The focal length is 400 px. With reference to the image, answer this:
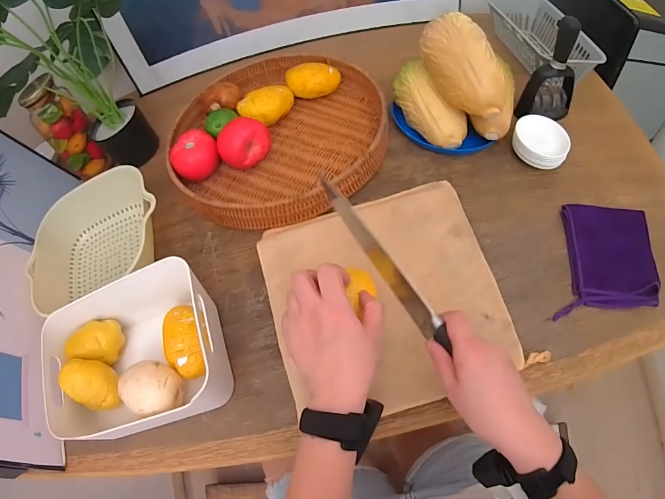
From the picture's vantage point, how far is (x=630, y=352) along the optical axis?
0.406 metres

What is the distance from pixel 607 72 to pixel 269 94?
67.0 cm

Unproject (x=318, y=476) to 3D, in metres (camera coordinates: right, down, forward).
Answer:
(-0.013, 0.192, 0.303)

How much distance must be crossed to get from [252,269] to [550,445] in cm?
41.0

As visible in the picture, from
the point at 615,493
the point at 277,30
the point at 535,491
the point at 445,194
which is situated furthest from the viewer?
the point at 615,493

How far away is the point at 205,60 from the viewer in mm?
743

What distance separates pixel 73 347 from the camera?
1.392 feet

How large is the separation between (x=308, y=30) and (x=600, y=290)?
2.263 ft

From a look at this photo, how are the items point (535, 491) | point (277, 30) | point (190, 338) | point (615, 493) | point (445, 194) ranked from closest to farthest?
point (535, 491), point (190, 338), point (445, 194), point (277, 30), point (615, 493)

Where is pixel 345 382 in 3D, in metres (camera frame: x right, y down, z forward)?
(0.011, 0.116, 0.339)

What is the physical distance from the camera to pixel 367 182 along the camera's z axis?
0.571 meters

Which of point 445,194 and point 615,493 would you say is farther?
point 615,493

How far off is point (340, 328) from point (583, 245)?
0.356 m

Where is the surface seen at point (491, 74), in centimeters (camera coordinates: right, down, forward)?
(20.3, -23.6, 46.4)

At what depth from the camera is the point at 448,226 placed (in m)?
0.495

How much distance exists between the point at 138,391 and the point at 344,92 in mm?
562

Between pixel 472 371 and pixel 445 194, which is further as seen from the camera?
pixel 445 194

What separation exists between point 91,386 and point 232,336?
0.636 ft

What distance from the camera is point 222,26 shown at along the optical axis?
0.692 m

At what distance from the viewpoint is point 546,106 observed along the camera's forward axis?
22.70 inches

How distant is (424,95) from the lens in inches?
21.33

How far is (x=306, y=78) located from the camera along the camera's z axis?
0.621 metres

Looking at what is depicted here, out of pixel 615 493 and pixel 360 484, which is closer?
pixel 360 484
